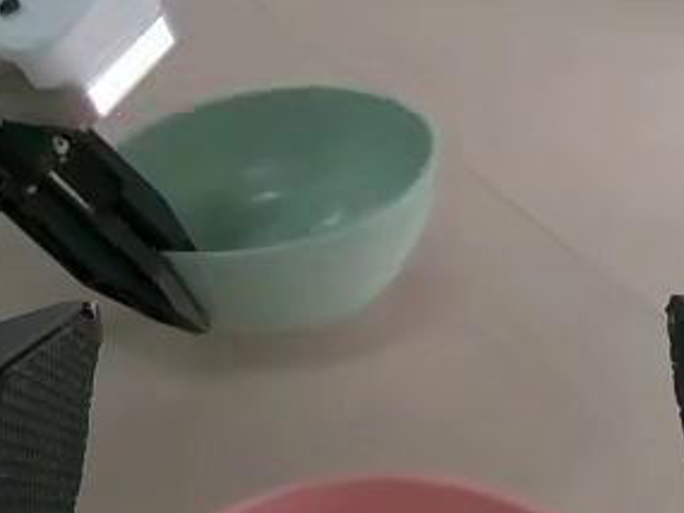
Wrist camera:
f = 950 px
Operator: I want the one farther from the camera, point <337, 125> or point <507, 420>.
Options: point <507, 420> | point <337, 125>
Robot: point <337, 125>
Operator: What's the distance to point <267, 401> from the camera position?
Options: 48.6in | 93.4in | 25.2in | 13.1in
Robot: 13.1in
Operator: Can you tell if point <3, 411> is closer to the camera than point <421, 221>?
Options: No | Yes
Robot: Yes
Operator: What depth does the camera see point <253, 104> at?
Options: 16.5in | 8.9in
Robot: 16.5in
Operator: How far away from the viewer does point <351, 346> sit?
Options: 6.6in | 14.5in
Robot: 14.5in
